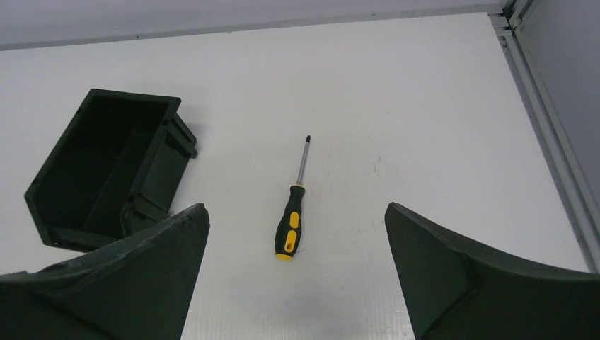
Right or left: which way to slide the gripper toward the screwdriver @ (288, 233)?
left
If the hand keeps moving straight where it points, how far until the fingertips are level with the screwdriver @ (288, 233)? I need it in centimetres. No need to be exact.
roughly 7 cm
